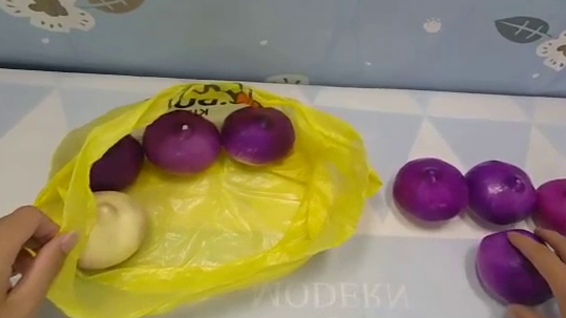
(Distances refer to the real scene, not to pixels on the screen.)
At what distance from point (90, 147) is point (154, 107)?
0.215 ft

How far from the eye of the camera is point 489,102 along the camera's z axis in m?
0.67

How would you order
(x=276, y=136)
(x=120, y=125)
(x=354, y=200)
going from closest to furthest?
1. (x=120, y=125)
2. (x=354, y=200)
3. (x=276, y=136)

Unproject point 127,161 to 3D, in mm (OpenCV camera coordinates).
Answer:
(-154, 1, 507)

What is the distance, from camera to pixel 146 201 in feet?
1.71

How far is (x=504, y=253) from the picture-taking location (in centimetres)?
48.5

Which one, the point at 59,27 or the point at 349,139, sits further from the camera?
the point at 59,27

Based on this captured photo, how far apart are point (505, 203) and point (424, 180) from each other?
0.10 meters

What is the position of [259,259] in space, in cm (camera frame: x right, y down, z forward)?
(-2.1, 10.5, 49.3)

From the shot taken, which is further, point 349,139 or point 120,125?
point 349,139

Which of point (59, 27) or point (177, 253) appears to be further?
point (59, 27)

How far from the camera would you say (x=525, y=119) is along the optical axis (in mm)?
659

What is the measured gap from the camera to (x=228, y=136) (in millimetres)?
541

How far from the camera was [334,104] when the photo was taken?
2.026ft

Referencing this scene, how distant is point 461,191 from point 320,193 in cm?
15.0

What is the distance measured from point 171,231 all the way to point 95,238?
0.262 feet

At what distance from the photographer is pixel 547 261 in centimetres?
43.9

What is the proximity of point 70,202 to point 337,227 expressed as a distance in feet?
0.73

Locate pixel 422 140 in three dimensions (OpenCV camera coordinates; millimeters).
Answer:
(176, -25, 616)

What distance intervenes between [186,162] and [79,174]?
0.430 ft

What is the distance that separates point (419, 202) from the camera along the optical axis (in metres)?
0.52

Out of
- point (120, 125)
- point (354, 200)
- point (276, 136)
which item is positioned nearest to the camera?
point (120, 125)

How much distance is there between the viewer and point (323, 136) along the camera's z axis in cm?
48.5
